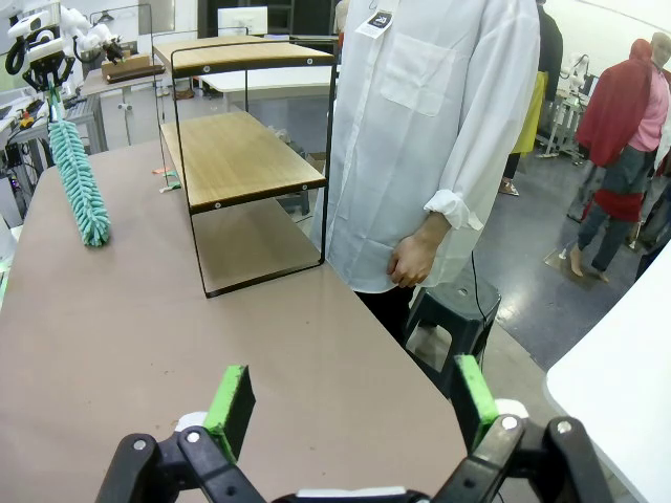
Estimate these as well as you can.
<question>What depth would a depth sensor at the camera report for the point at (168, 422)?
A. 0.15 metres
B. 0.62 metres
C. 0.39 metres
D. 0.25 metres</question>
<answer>C. 0.39 metres</answer>
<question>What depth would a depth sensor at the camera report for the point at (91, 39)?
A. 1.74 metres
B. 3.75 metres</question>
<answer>A. 1.74 metres</answer>
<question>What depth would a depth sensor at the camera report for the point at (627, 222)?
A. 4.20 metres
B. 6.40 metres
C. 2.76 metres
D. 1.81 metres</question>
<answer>D. 1.81 metres</answer>
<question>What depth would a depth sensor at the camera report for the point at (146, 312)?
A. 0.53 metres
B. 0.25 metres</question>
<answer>A. 0.53 metres</answer>
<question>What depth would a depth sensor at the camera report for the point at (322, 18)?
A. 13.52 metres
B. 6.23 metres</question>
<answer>B. 6.23 metres</answer>
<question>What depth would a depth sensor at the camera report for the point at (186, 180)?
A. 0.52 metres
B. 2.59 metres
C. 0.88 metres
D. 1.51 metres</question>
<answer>A. 0.52 metres</answer>
